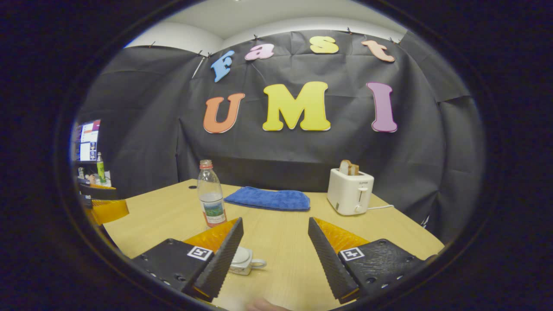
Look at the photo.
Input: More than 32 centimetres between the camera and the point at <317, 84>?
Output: yes
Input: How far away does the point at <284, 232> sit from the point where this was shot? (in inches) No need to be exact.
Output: Looks like 15 inches.
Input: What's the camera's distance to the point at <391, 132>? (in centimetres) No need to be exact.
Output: Maybe 53 centimetres.
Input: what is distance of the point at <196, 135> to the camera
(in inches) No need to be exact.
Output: I'd estimate 37 inches.
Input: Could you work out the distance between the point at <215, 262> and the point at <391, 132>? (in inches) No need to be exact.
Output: The distance is about 33 inches.
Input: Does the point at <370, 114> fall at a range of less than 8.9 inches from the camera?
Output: no
